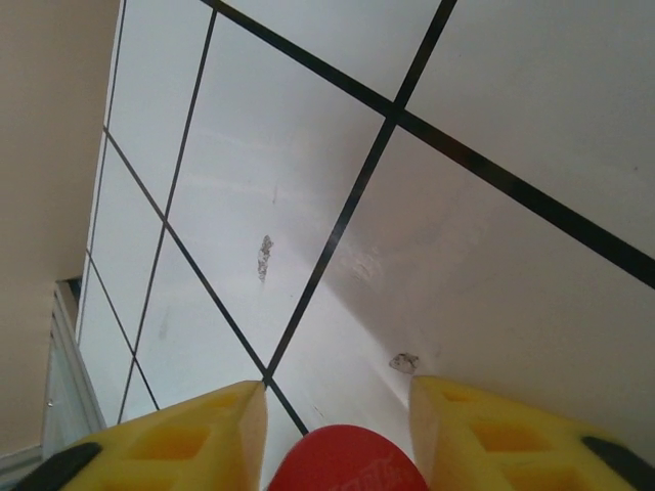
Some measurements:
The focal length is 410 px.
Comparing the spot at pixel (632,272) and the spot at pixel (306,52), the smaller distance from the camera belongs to the spot at pixel (632,272).
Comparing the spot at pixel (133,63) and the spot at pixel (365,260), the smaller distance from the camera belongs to the spot at pixel (365,260).
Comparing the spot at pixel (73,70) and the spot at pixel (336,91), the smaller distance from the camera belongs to the spot at pixel (336,91).
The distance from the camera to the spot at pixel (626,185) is 0.07 m.
